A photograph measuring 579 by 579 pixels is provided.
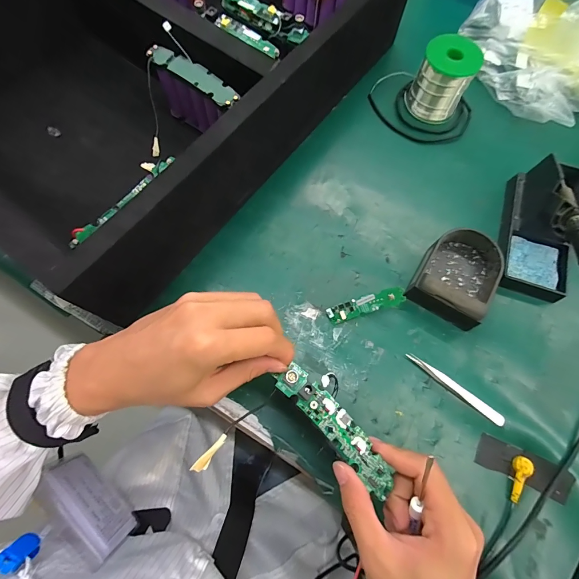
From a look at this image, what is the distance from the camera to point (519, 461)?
0.304 metres

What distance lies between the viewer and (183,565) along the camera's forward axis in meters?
0.287

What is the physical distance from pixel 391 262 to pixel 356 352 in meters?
0.113

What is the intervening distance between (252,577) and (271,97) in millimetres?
508

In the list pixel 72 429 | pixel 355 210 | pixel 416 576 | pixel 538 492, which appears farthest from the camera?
pixel 355 210

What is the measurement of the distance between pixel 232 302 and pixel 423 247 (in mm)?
257

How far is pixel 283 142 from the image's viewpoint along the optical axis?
15.11 inches

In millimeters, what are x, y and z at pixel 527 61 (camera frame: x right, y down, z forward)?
(335, -321, 455)

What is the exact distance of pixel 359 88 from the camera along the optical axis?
1.527 feet

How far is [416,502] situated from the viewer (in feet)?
0.734

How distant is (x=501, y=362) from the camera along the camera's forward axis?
338mm

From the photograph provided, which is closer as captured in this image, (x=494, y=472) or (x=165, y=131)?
(x=494, y=472)

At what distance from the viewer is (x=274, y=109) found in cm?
32.1

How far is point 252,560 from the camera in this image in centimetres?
37.5

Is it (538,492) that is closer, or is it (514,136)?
(538,492)

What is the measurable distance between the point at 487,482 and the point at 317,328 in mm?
214

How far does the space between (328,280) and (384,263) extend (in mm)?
69

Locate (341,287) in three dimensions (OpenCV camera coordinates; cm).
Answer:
(5.9, -0.2, 36.4)

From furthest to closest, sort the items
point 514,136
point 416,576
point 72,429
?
point 514,136 > point 72,429 > point 416,576

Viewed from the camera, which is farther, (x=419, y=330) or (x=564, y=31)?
(x=564, y=31)

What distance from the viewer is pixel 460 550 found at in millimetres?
194

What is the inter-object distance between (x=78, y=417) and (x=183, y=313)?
0.350ft

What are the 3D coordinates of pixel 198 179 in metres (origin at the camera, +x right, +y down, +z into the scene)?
(-0.079, -0.095, 0.282)
